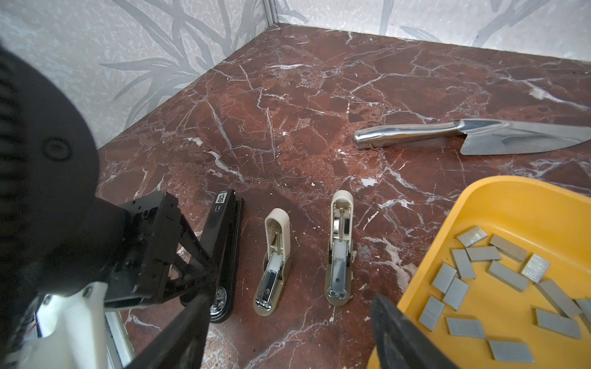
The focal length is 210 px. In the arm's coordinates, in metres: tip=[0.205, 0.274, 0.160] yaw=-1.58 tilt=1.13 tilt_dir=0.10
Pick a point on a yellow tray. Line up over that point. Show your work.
Yellow tray: pixel (448, 230)
Going straight down, the gripper lands at: (319, 332)
Offset right in the picture ≈ 0.122 m
Offset up in the picture ≈ 0.061 m
Picture right, in the arm's axes = (cos(yaw), sin(yaw)) = (cos(-1.58), sin(-1.58)) = (-0.009, -1.000)
Picture up, in the arm's axes = (-sin(yaw), cos(yaw)) = (1.000, -0.009)
Move = offset right × picture right + offset up × picture up = 0.122 × (-0.009, -1.000) + 0.061 × (1.000, -0.009) = (0.060, -0.123) m
Target = tip + move = (0.205, 0.274) + (0.060, -0.123) = (0.265, 0.151) m
Length of the move = √(0.060² + (-0.123)²) = 0.137 m
Lined up before the move (within 0.02 m)? 0.137 ≥ 0.02, so no
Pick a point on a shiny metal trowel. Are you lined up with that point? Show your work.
Shiny metal trowel: pixel (479, 134)
Going straight down, the gripper lands at: (319, 332)
Offset right in the picture ≈ 0.230 m
Offset up in the picture ≈ 0.194 m
Picture right, in the arm's axes = (cos(yaw), sin(yaw)) = (cos(-1.58), sin(-1.58)) = (-0.009, -1.000)
Picture up, in the arm's axes = (-sin(yaw), cos(yaw)) = (1.000, -0.009)
Move = offset right × picture right + offset up × picture up = 0.230 × (-0.009, -1.000) + 0.194 × (1.000, -0.009) = (0.192, -0.232) m
Target = tip + move = (0.205, 0.274) + (0.192, -0.232) = (0.397, 0.042) m
Length of the move = √(0.192² + (-0.232)²) = 0.301 m
Lined up (within 0.02 m)? 0.301 ≥ 0.02, so no
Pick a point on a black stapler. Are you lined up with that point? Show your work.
Black stapler: pixel (224, 243)
Going straight down, the gripper lands at: (319, 332)
Offset right in the picture ≈ -0.107 m
Offset up in the picture ≈ 0.088 m
Picture right, in the arm's axes = (cos(yaw), sin(yaw)) = (cos(-1.58), sin(-1.58)) = (-0.009, -1.000)
Picture up, in the arm's axes = (-sin(yaw), cos(yaw)) = (1.000, -0.009)
Move = offset right × picture right + offset up × picture up = -0.107 × (-0.009, -1.000) + 0.088 × (1.000, -0.009) = (0.089, 0.106) m
Target = tip + move = (0.205, 0.274) + (0.089, 0.106) = (0.294, 0.380) m
Length of the move = √(0.089² + 0.106²) = 0.138 m
Lined up (within 0.02 m)? 0.138 ≥ 0.02, so no
